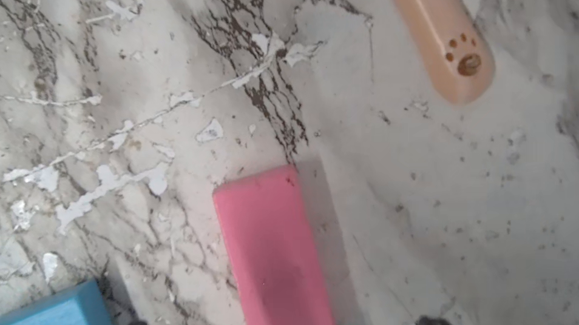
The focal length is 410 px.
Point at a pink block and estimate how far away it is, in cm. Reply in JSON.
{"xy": [270, 248], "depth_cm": 13.5}
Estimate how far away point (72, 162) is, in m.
0.148
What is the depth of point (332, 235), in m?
0.150
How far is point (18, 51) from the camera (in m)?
0.147
